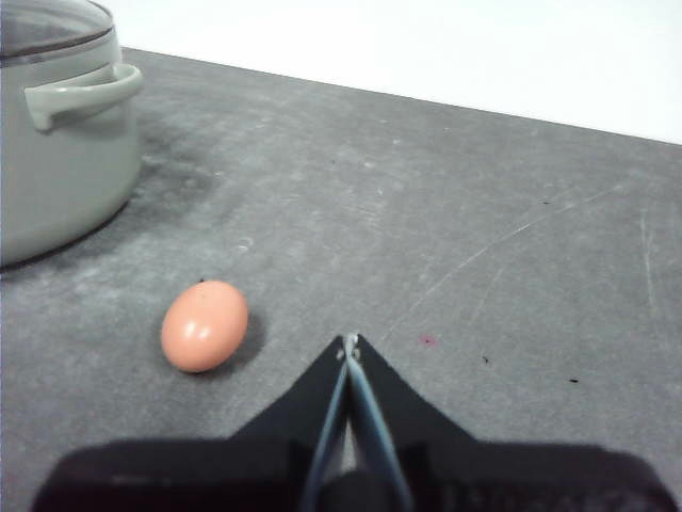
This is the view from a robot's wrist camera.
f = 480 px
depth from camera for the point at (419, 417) 8.7 centimetres
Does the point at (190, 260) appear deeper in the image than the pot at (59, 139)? yes
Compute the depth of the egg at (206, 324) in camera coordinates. 25.1 centimetres
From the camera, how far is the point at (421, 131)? 62.0 centimetres
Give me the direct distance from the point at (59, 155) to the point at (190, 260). 10.6 centimetres
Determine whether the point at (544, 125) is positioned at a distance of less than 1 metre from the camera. yes
